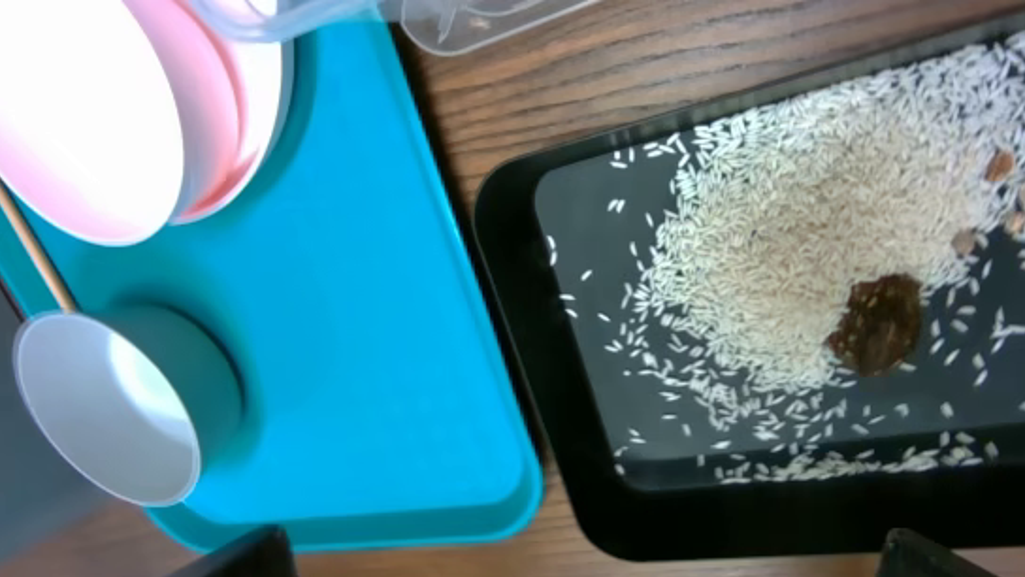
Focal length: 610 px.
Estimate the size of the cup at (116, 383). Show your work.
Actual size ≈ 11.9 cm
Edge pixels: (28, 320), (213, 453)
Apparent size = √((213 − 28)² + (453 − 320)²) = 228 px
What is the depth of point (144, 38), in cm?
22.5
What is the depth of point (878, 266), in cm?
23.6
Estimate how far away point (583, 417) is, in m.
0.297
